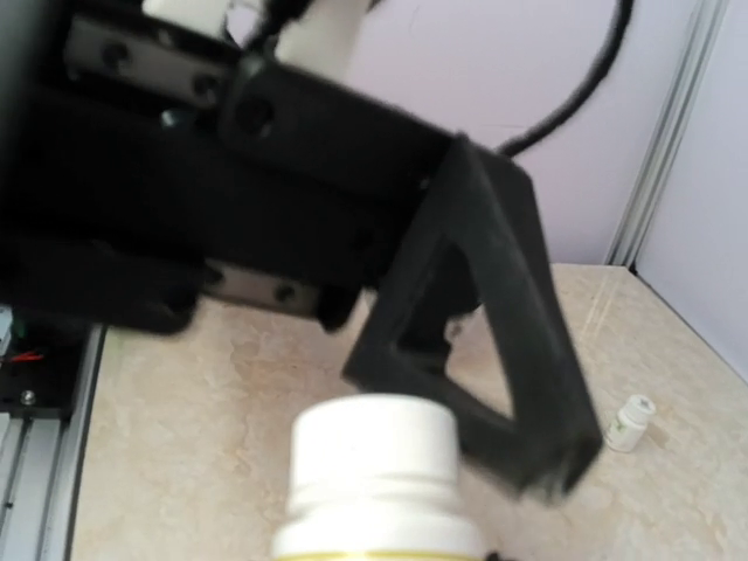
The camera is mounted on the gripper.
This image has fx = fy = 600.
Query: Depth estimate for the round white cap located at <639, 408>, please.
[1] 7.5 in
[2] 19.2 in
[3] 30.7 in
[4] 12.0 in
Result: [2]
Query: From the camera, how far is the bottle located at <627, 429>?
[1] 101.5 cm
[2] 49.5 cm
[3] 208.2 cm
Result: [2]
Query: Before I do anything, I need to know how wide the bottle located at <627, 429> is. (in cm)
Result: 2.7 cm
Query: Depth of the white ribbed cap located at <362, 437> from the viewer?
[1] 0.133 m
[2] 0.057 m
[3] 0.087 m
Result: [3]
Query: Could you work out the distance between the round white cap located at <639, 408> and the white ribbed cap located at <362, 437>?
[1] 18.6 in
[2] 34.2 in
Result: [1]
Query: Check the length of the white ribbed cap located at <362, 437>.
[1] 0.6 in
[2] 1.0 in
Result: [2]
